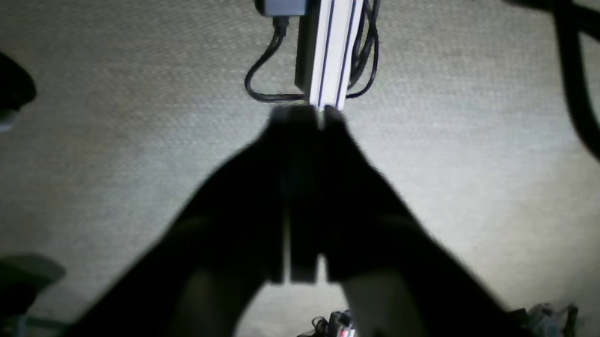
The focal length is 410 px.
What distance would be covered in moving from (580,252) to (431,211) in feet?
2.169

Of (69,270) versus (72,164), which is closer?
(72,164)

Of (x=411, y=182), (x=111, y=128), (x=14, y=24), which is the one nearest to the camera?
(x=14, y=24)

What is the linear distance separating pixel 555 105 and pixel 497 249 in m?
0.524

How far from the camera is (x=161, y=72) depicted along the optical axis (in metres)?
0.709

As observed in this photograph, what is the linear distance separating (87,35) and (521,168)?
956 millimetres

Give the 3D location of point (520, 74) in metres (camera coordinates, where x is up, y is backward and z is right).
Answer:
(0.183, -0.785, 0.428)

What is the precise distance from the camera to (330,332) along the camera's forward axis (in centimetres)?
147.0

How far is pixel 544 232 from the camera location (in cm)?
118.4

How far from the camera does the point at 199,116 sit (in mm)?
777

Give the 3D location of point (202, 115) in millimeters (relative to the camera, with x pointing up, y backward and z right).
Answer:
(100, -775, -185)

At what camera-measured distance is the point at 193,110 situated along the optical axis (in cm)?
76.5

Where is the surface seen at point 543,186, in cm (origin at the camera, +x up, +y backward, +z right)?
(-4.7, -103.2, 62.6)

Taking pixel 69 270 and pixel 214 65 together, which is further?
pixel 69 270

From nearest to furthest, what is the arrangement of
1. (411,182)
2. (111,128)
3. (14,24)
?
(14,24) → (111,128) → (411,182)

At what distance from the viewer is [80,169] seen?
82.4 cm

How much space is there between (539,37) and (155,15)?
670mm

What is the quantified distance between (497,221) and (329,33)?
797mm

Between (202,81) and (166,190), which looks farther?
(166,190)

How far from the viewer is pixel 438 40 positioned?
0.716 metres

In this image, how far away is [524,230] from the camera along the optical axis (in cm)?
116.3

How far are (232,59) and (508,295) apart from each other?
1312 millimetres

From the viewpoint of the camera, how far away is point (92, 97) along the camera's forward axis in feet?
2.380
